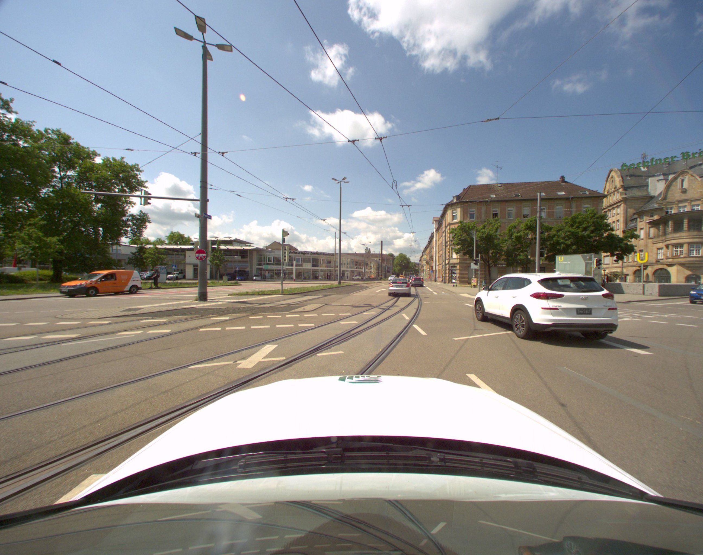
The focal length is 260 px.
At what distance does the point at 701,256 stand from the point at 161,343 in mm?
66096

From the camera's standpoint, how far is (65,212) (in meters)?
28.7

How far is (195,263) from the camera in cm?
5844

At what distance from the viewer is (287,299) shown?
15.4 meters

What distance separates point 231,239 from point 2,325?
63108mm

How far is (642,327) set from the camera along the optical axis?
7.54 m

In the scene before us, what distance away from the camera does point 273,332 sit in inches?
276

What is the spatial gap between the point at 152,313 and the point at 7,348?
4.53m

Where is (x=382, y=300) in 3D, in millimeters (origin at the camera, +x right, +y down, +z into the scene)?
(1568, 1462, 15729)

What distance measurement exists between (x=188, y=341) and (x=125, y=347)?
3.67 feet

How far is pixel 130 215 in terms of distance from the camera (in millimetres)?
35513

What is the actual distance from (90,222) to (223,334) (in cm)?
3728

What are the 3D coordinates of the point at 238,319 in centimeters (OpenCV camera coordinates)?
(-391, 143, 870)

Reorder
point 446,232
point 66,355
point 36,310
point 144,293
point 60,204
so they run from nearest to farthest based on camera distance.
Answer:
point 66,355, point 36,310, point 144,293, point 60,204, point 446,232

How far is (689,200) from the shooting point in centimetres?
4488

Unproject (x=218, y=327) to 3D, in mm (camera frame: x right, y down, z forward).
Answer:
(-3922, 1448, 7466)

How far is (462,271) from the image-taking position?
4904 centimetres

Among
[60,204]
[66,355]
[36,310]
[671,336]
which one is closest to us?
[66,355]

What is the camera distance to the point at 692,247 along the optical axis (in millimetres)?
40662

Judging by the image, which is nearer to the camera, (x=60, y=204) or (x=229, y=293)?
(x=229, y=293)

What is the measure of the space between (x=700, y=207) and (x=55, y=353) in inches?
2681

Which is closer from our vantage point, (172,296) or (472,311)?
(472,311)

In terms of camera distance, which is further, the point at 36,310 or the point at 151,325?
the point at 36,310
